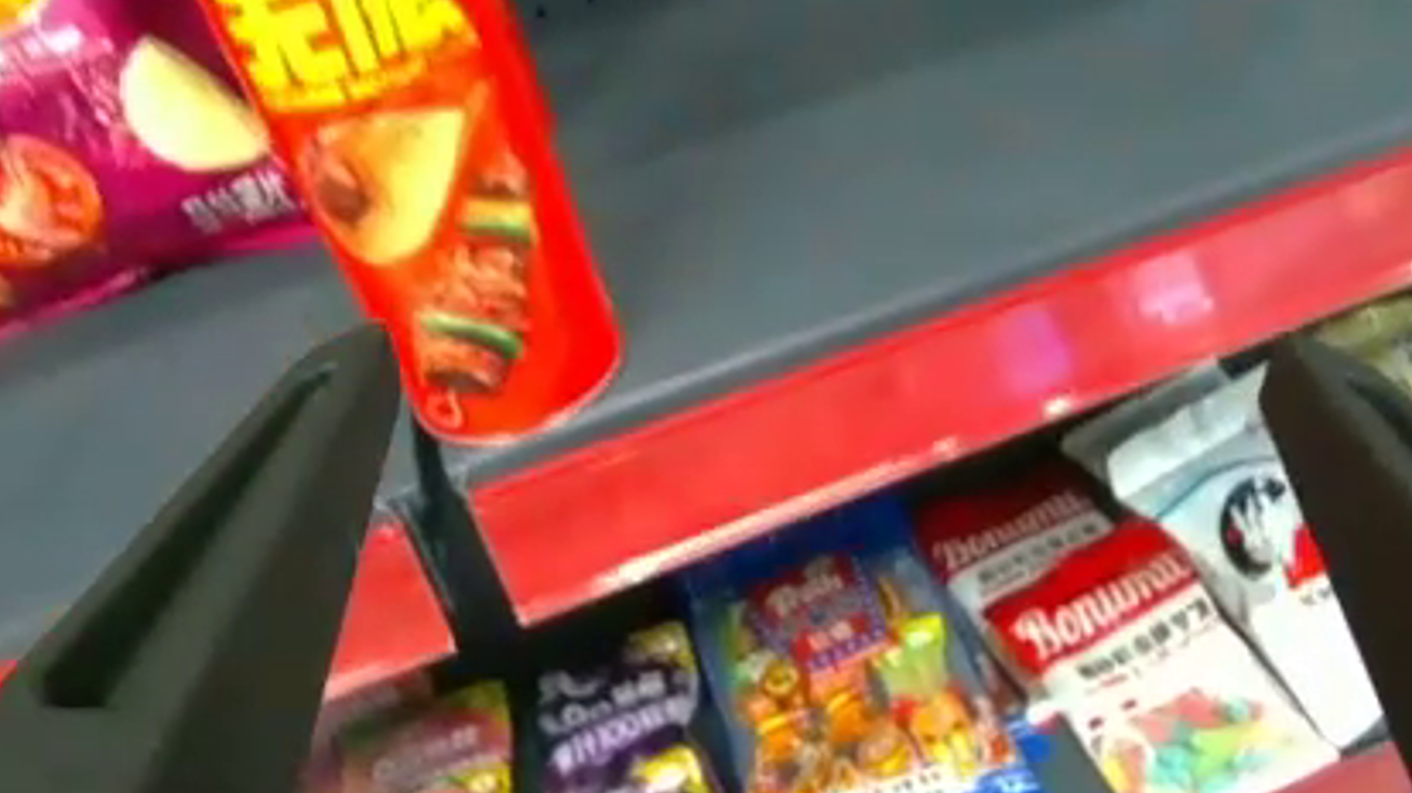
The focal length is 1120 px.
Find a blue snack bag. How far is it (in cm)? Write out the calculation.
Pixel: (880, 760)
Edges: (730, 732), (965, 649)
Apparent size = sqrt((965 - 730)**2 + (732 - 649)**2) = 249 px
Actual size ~ 15.0 cm
Distance from the camera = focal length * actual size / apparent size = 1120 * 15.0 / 249 = 67.5 cm
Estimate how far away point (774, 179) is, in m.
0.39
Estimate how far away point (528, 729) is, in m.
0.72
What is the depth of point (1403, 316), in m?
0.82
